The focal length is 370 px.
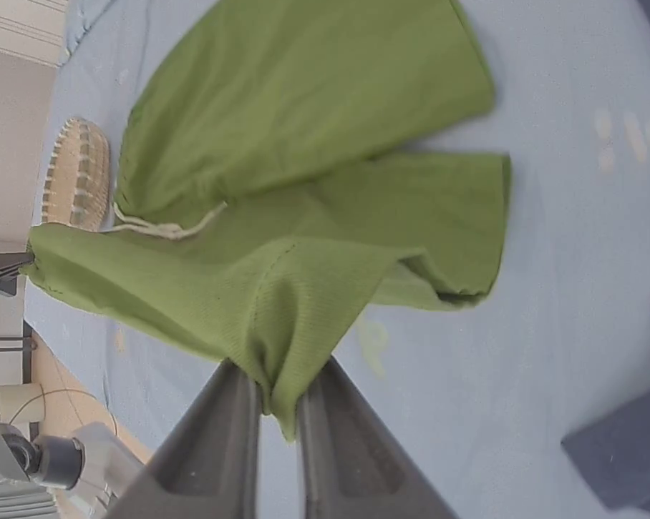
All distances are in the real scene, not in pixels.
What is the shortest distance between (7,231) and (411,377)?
10.856ft

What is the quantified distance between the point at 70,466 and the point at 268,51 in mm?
654

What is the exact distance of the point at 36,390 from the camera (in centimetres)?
267.9

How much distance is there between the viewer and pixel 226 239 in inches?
12.85

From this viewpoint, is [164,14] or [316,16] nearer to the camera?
[316,16]

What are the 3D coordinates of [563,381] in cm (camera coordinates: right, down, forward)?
(13.1, 7.2, 19.3)

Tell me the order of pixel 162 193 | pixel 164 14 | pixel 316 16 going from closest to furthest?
pixel 316 16
pixel 162 193
pixel 164 14

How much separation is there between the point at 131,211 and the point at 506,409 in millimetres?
450

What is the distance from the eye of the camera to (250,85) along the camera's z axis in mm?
322

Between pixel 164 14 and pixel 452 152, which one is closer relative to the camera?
pixel 452 152

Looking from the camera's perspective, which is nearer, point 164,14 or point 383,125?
point 383,125

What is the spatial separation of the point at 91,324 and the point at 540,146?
2.325ft

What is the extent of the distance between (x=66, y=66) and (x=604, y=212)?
146.4 centimetres

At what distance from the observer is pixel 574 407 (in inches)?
7.40

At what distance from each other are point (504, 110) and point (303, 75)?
0.158 metres

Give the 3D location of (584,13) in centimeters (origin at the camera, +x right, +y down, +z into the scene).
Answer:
(16.3, -13.2, 16.8)

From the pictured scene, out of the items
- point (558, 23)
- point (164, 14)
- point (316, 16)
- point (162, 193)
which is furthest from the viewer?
point (164, 14)

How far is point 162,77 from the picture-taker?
0.434 meters

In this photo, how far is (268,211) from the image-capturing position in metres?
0.309

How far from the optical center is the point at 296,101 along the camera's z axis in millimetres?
265

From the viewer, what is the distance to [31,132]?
2.074 meters

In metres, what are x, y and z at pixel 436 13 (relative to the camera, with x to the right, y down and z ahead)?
(0.083, -0.162, 0.215)

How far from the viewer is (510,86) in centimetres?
20.2
